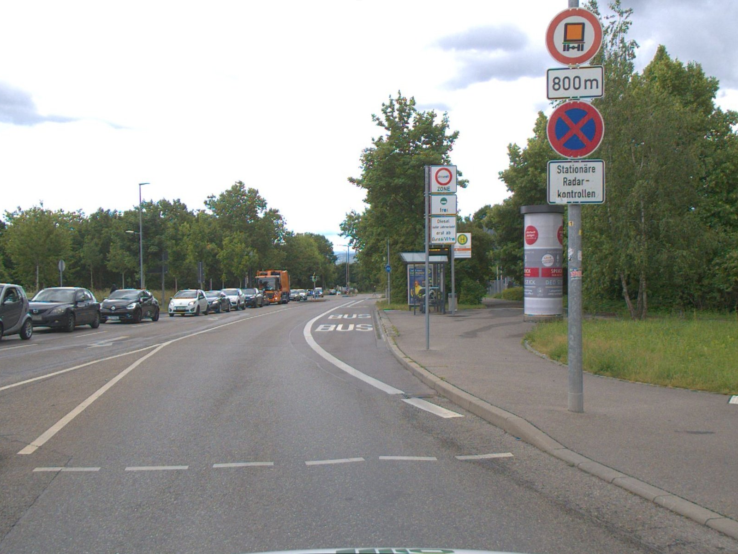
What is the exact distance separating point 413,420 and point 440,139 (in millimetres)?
34907

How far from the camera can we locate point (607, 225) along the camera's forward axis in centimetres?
2387

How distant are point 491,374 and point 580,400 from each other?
2.60m

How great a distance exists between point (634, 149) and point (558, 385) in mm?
14357

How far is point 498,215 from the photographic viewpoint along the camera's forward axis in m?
45.4

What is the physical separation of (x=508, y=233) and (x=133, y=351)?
32840 millimetres

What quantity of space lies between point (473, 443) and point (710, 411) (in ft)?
11.3

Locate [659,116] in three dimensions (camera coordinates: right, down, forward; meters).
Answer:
(8.59, -4.52, 22.11)

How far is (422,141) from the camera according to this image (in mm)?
42849

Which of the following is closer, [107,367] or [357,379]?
[357,379]

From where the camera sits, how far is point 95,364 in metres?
14.3

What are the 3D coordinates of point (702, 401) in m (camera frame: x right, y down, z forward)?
(4.31, 1.53, 9.70)

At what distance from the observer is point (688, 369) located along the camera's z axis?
1149cm

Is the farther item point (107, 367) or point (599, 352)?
point (107, 367)

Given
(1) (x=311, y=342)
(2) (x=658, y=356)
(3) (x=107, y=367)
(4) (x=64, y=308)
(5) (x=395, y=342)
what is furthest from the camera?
(4) (x=64, y=308)

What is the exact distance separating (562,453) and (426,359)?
7480mm

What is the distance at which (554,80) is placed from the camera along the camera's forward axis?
761 centimetres

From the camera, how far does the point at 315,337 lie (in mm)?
22225

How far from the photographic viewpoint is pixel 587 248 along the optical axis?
23.7 meters

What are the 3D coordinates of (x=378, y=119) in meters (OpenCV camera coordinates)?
(0.54, -8.50, 42.09)

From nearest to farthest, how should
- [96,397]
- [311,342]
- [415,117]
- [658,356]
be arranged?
[96,397] < [658,356] < [311,342] < [415,117]

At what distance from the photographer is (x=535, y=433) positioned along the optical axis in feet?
23.7

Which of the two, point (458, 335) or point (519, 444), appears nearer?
point (519, 444)
